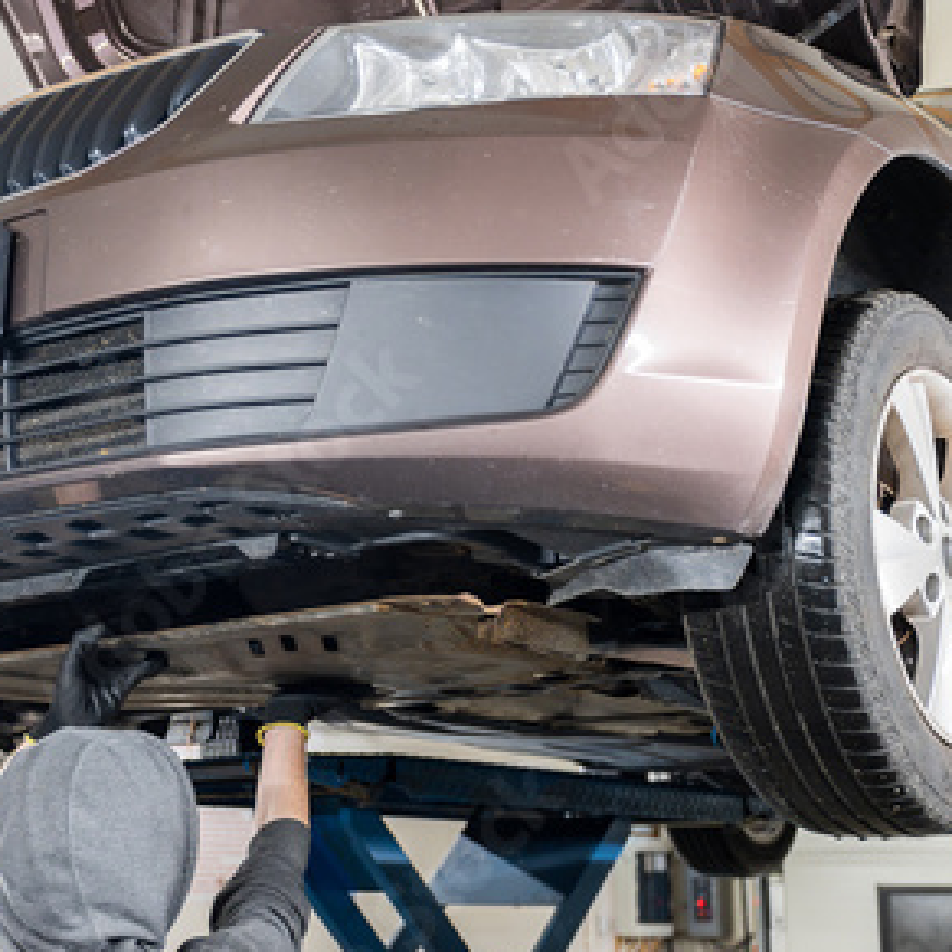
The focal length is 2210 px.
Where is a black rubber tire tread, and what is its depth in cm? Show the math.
Location: (832, 633)
Edges: (845, 829), (871, 292)
Size in the image = √((871 − 845)² + (829 − 292)²) = 538 px
Real size ≈ 62.8 cm
Distance from the camera = focal length × real size ÷ size in the image = 2210 × 62.8 ÷ 538 = 258.0 cm
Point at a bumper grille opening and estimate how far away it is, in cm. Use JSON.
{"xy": [122, 397], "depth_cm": 251.1}
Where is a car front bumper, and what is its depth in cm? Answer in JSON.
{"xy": [345, 394], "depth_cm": 241.3}
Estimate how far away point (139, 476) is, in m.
2.450
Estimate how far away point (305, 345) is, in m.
2.432
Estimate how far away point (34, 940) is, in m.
2.387
